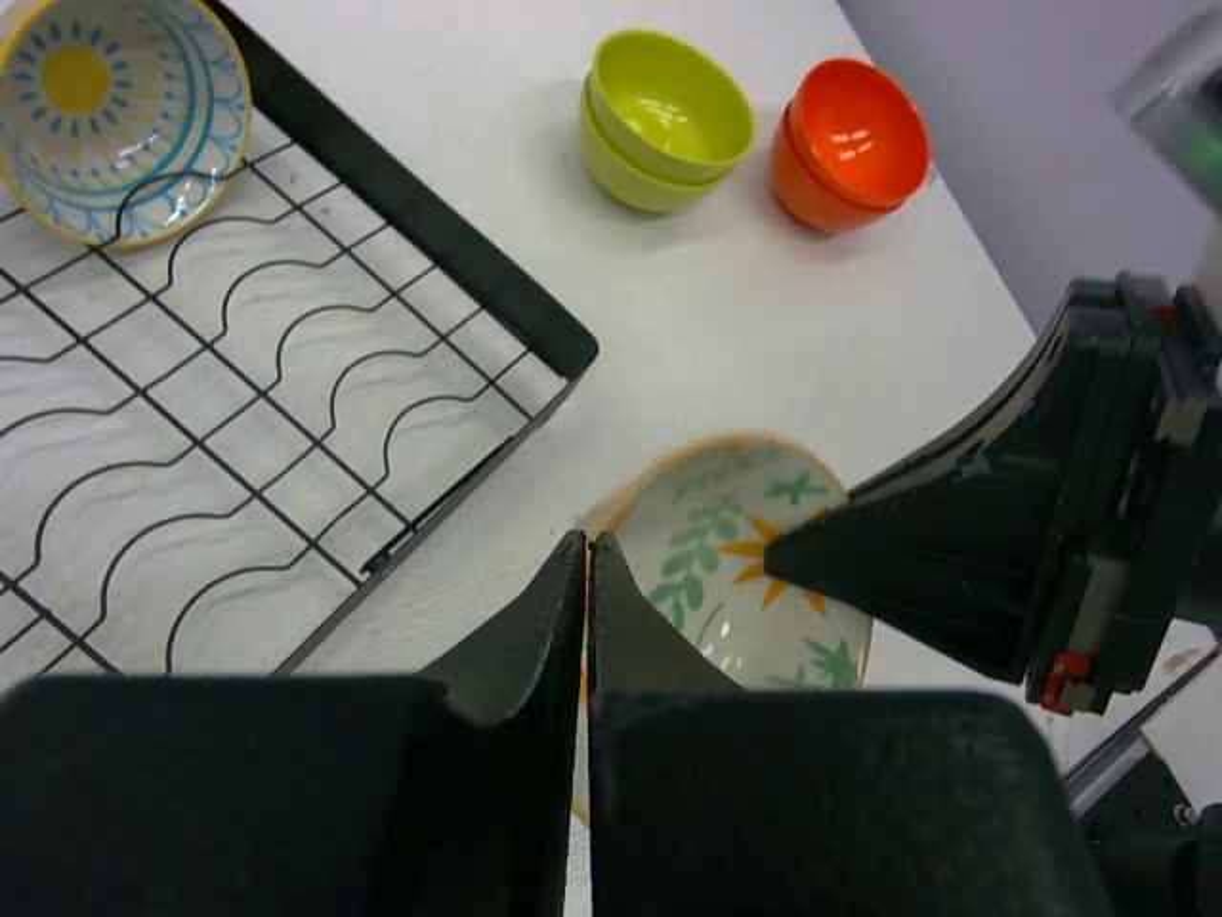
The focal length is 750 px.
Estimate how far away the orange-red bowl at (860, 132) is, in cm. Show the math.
Real span ≈ 11.2 cm
Opposite edges: (805, 79), (916, 189)
Span in the image = √((916 − 805)² + (189 − 79)²) = 156 px
Distance from the camera = focal length × real span ÷ span in the image = 750 × 11.2 ÷ 156 = 53.8 cm
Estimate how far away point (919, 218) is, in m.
0.632
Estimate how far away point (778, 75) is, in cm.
63.1
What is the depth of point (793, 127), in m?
0.511
